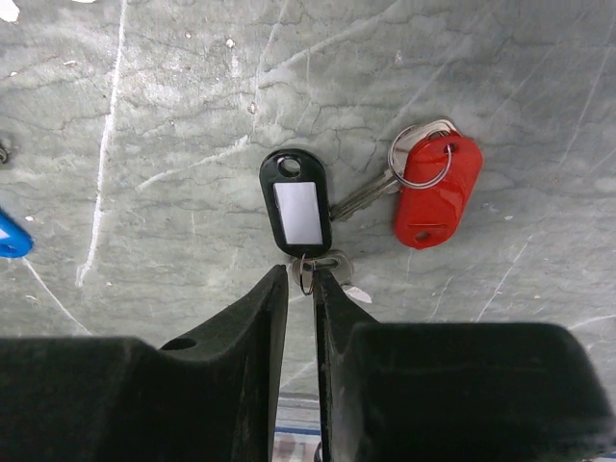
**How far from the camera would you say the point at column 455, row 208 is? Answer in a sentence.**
Looking through the camera, the point at column 455, row 208 is about 127mm away.

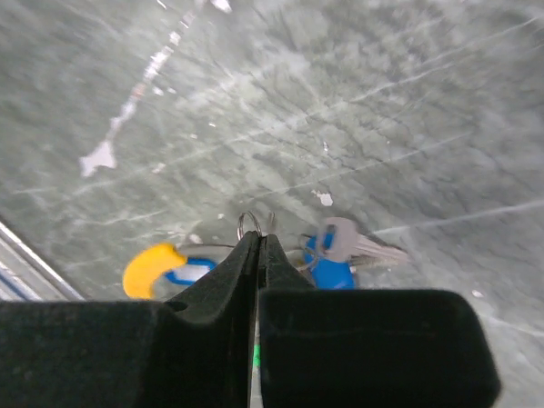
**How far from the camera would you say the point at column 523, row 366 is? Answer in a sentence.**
Looking through the camera, the point at column 523, row 366 is about 208mm away.

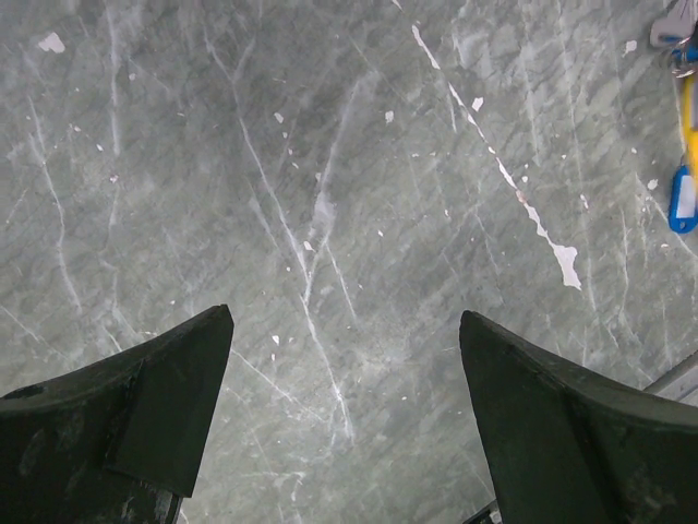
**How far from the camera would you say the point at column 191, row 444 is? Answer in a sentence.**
Looking through the camera, the point at column 191, row 444 is about 123mm away.

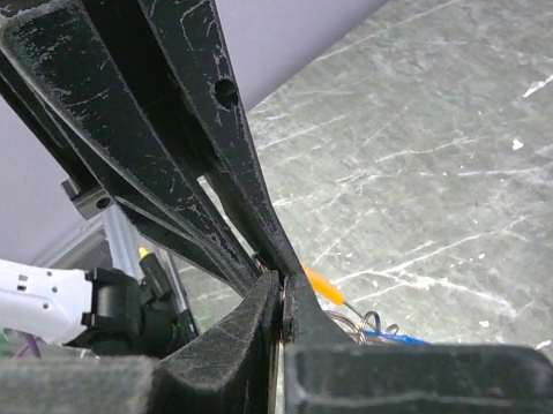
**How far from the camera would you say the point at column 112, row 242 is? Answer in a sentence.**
Looking through the camera, the point at column 112, row 242 is about 723mm away.

